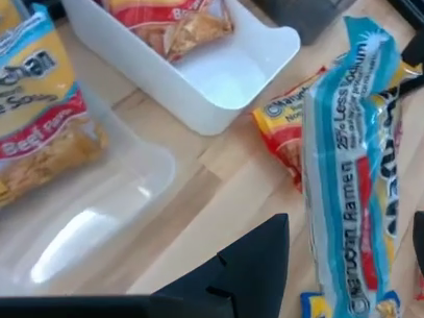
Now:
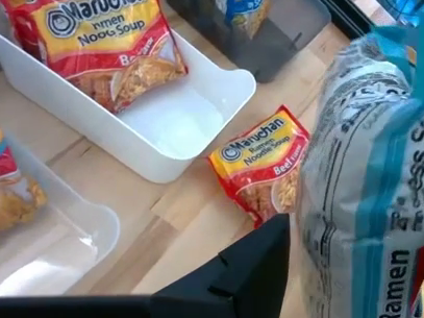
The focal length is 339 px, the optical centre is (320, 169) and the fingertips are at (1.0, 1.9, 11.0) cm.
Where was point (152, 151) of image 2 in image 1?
[202, 101]
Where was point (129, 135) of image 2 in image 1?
[182, 84]
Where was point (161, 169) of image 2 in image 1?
[209, 121]
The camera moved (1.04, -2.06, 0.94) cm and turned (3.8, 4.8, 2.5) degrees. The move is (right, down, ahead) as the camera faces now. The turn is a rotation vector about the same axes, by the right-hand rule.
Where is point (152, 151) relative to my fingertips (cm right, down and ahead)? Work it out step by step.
Match in image 1: (202, 101)
Lens distortion: small
With the camera's turn undone = (202, 101) rotated by (-3.8, -4.8, -2.5) degrees = (168, 128)
Parallax in y = 128 - 151 = -23 px
Pixels from centre = 128 - 169 = -41 px
Depth = (focal length · move down - pixels from centre · move ahead) / parallax = (339 · (-2.06) - (-41) · 0.94) / (-23) = (-698.34 - (-38.54)) / (-23) = -659.8 / (-23) = 28.7 cm
Right of the camera = (x - centre x) · depth / focal length = (152 - 320) · 28.7 / 339 = -14.2 cm
Down from the camera = (y - centre y) · depth / focal length = (151 - 169) · 28.7 / 339 = -1.5 cm
Offset = (right, down, depth) - fingertips = (-14.2, -1.5, 28.7) - (1.0, 1.9, 11.0) = (-15.2, -3.4, 17.7) cm
Between the fingers? no
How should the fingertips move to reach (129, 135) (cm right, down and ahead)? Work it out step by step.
Match in image 1: (182, 84)
Lens distortion: small
With the camera's turn undone = (182, 84) rotated by (-3.8, -4.8, -2.5) degrees = (147, 112)
Parallax in y = 112 - 135 = -23 px
Pixels from centre = 112 - 169 = -57 px
Depth = (focal length · move down - pixels from centre · move ahead) / parallax = (339 · (-2.06) - (-57) · 0.94) / (-23) = (-698.34 - (-53.58)) / (-23) = -644.76 / (-23) = 28.0 cm
Right of the camera ≈ -15.9 cm
Down from the camera ≈ -2.9 cm
Offset = (right, down, depth) - fingertips = (-15.9, -2.9, 28.0) - (1.0, 1.9, 11.0) = (-16.9, -4.8, 17.0) cm
Between the fingers? no
